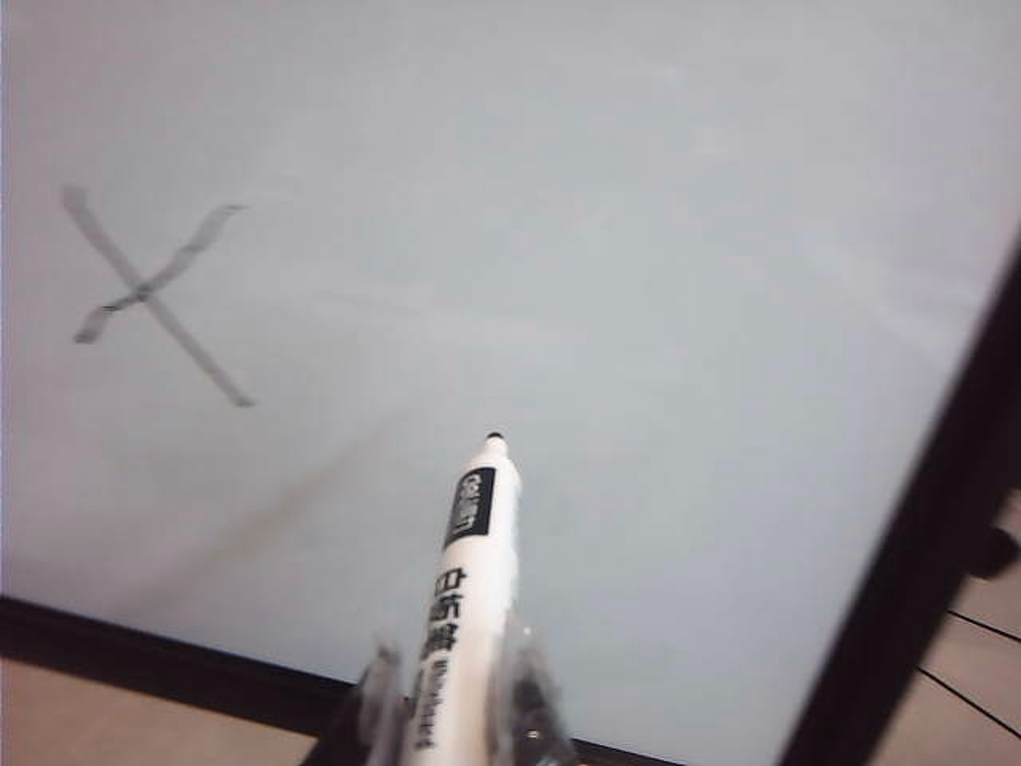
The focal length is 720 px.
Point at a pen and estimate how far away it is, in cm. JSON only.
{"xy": [469, 591], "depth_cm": 11.6}
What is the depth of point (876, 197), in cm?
27.9
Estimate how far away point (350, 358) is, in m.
0.342
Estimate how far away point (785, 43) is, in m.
0.266
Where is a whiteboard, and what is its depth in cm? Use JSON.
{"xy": [669, 238], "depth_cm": 29.7}
